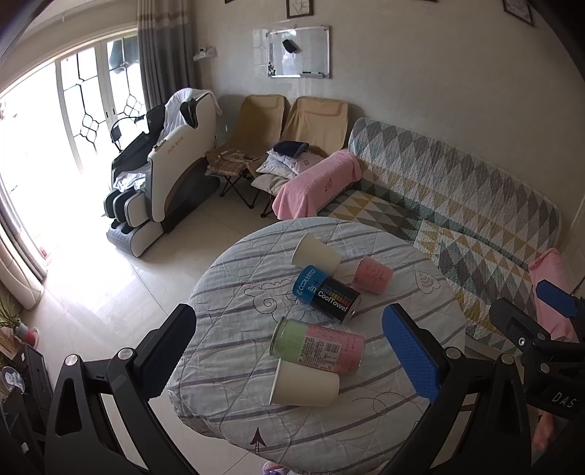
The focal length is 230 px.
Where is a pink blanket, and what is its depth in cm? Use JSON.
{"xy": [314, 186], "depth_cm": 104.8}
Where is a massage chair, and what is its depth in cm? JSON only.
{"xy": [165, 175], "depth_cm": 141.7}
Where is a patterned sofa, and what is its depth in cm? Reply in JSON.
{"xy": [457, 205], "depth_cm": 101.7}
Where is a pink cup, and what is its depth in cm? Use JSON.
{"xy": [371, 274], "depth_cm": 38.9}
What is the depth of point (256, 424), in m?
0.247
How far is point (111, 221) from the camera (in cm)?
160.0
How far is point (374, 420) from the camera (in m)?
0.238
